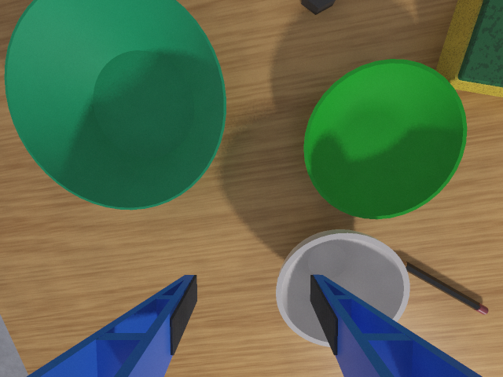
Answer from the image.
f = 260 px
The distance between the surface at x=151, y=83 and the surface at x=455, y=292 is 36 centimetres.
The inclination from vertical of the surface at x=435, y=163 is 41°.
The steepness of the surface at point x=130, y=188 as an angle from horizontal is 54°.
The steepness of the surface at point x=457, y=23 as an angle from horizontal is 90°.
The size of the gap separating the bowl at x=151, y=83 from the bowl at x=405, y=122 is 7 centimetres.
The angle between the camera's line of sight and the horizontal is 75°.
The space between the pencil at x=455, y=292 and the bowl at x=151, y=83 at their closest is 21 centimetres.
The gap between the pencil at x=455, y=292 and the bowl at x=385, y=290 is 3 centimetres.
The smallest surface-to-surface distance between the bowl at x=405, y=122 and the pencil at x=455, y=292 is 6 centimetres.
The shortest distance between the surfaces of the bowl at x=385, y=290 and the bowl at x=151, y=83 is 10 centimetres.
